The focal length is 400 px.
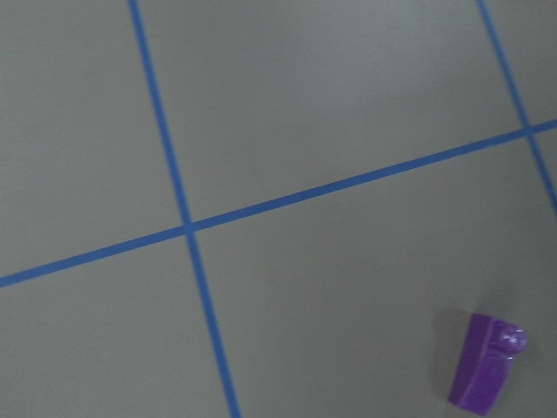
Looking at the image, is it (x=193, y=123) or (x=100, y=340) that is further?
(x=193, y=123)

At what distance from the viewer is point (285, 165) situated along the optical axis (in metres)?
0.442

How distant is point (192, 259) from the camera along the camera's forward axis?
0.420 m

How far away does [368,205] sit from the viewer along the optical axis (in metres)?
0.442

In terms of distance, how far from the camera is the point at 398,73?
1.532 feet

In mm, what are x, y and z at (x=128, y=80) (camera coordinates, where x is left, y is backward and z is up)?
(165, -444, 144)

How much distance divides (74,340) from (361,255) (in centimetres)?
30.4

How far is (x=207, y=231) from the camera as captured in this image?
0.425 m

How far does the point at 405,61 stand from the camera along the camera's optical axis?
470mm

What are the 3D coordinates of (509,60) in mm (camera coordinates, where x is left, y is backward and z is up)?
(-274, -479, 179)

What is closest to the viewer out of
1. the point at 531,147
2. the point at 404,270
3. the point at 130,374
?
the point at 130,374

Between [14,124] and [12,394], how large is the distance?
27.3 centimetres

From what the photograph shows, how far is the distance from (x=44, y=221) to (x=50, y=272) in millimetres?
52

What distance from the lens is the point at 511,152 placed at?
18.18 inches

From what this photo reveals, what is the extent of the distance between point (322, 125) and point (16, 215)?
33.5cm

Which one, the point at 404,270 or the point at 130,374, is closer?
the point at 130,374

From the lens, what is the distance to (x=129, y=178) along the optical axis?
1.404 feet

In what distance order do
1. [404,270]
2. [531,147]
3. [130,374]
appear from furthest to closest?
[531,147] > [404,270] > [130,374]

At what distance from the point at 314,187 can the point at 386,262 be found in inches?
4.39

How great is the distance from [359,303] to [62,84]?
39.7cm

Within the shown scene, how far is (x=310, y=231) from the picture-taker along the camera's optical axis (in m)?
0.433

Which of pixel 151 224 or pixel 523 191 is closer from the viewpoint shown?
pixel 151 224

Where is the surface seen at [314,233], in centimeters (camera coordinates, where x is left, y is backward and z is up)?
(-3.8, -43.3, -2.4)
